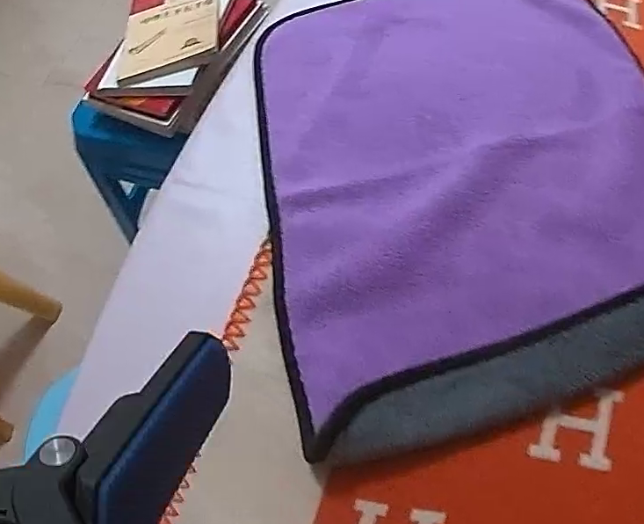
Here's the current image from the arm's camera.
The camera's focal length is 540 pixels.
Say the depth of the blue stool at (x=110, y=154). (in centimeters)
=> roughly 79.3 centimeters
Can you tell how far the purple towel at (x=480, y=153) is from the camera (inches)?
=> roughly 12.8 inches
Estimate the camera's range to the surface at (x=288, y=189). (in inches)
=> roughly 13.4 inches
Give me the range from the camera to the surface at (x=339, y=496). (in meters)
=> roughly 0.265 meters
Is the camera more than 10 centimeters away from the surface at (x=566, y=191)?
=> yep
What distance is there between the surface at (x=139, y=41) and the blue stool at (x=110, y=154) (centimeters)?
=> roughly 18.0 centimeters
